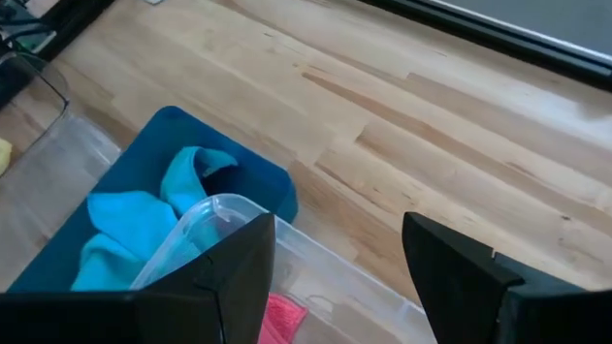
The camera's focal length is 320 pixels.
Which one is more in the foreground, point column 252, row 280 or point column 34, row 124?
point column 252, row 280

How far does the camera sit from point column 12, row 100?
approx. 0.523 metres

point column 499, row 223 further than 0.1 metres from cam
yes

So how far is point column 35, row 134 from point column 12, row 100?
approx. 0.104 metres

